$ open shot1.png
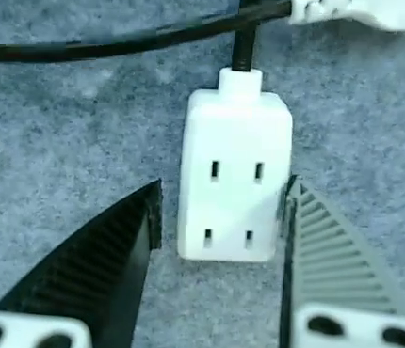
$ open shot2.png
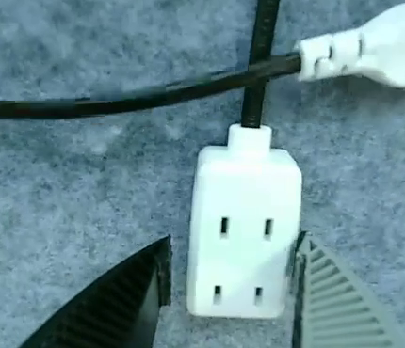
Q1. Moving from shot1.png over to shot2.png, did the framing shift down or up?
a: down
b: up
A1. b

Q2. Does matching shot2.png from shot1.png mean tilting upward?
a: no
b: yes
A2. b

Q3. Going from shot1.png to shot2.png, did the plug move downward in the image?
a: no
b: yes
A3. b

